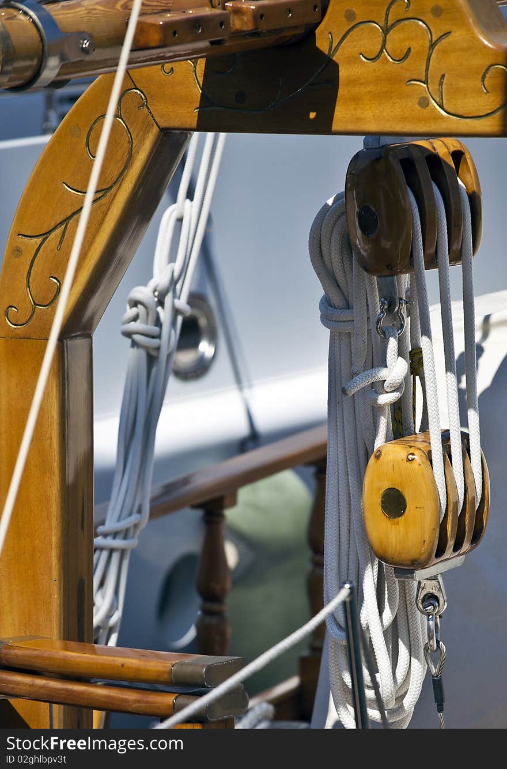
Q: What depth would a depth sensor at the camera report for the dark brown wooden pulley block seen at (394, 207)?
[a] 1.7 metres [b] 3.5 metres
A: [a] 1.7 metres
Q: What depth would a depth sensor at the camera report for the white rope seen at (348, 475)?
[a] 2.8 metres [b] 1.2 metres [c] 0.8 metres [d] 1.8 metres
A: [d] 1.8 metres
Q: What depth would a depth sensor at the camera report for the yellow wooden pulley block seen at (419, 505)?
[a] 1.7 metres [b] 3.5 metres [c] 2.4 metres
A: [a] 1.7 metres
